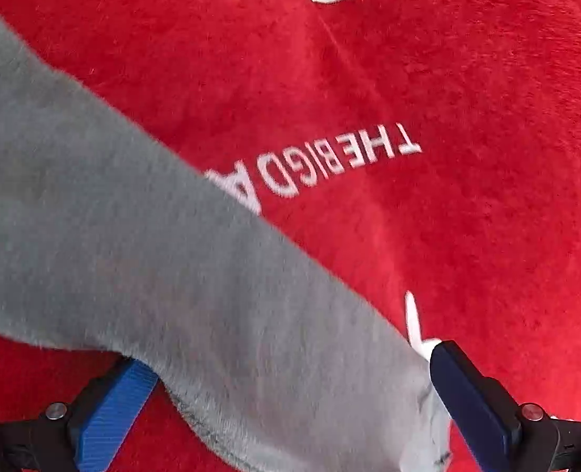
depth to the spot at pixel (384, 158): 13 inches
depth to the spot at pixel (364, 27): 12 inches
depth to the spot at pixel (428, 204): 13 inches
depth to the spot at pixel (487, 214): 12 inches
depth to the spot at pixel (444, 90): 11 inches
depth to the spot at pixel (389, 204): 13 inches
